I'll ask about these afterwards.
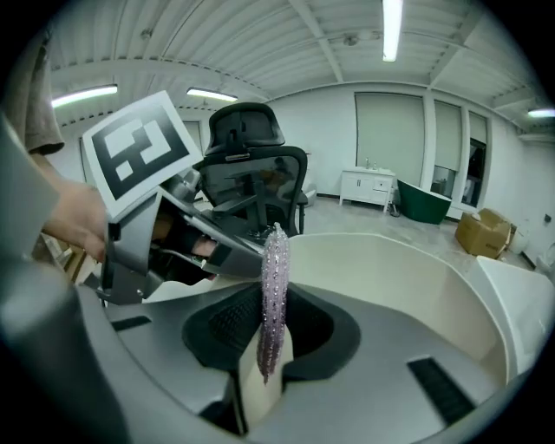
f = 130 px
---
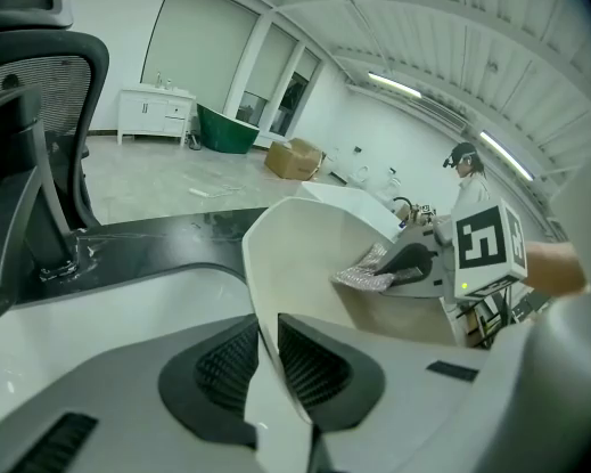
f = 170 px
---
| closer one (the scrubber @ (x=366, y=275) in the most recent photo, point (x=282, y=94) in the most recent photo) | The scrubber @ (x=366, y=275) in the most recent photo |
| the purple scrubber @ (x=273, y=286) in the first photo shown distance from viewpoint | 8.8 centimeters |
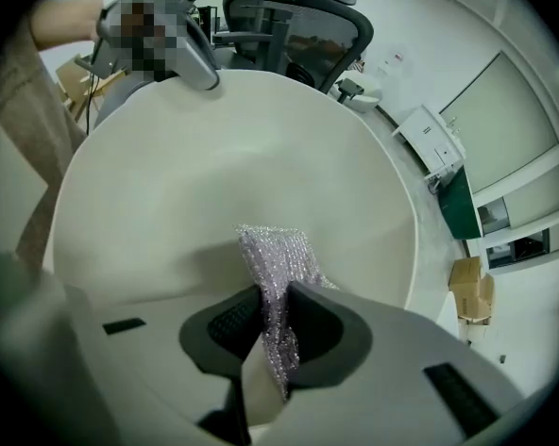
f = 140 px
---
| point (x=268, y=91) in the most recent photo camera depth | 13.3 centimeters |
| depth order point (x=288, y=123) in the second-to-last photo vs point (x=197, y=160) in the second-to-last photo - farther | Point (x=288, y=123) in the second-to-last photo |
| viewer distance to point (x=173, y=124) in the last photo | 12.3 centimeters |
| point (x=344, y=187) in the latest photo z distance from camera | 15.3 centimeters |
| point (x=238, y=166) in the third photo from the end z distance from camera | 48.3 centimeters |
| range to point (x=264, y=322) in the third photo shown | 9.2 centimeters |
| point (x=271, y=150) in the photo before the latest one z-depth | 274.2 centimeters |
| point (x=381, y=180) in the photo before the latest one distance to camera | 409.9 centimeters |
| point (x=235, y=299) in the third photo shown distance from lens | 7.4 centimeters |
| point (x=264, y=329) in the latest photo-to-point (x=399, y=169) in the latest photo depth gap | 138.5 centimeters |
